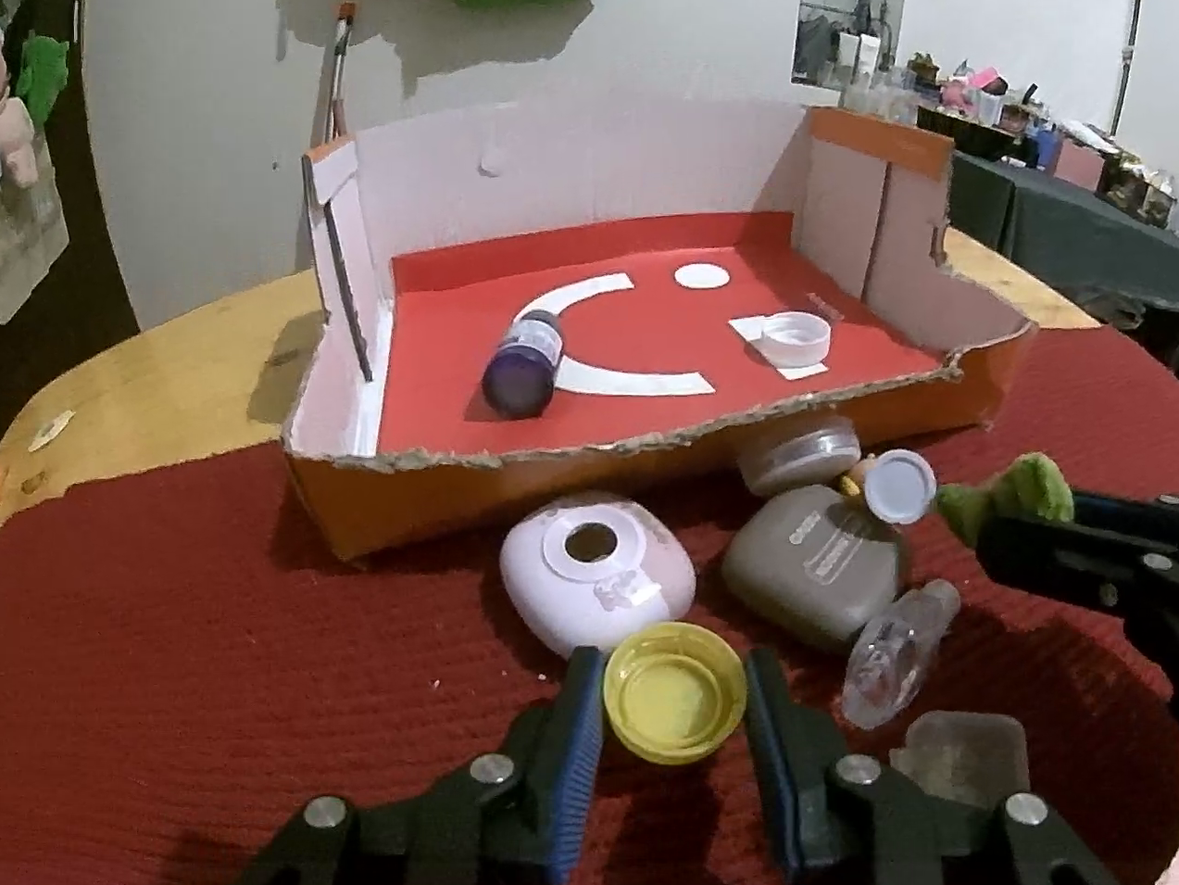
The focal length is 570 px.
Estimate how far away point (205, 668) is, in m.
0.131
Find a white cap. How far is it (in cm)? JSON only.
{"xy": [796, 336], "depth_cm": 26.1}
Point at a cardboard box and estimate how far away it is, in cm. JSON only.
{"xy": [995, 366], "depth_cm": 19.1}
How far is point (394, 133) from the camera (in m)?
0.224
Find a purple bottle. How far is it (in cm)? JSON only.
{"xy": [525, 362], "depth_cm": 19.5}
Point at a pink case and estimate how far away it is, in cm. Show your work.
Pixel: (595, 573)
Opposite edges: (514, 607), (672, 534)
Size in the image = √((672 - 514)² + (607 - 534)²) = 174 px
Real size ≈ 4.6 cm
Distance from the camera = focal length · real size / size in the image = 570 · 4.6 / 174 = 15.1 cm
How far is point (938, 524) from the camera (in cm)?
19.0
